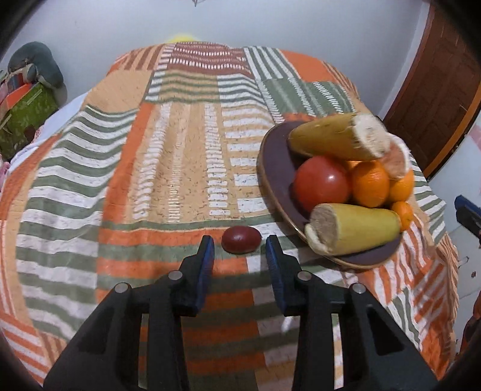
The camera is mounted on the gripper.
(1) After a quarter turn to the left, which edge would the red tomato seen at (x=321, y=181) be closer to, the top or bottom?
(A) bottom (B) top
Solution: B
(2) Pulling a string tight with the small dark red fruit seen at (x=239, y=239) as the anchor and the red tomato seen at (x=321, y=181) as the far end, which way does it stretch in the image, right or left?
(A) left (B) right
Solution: B
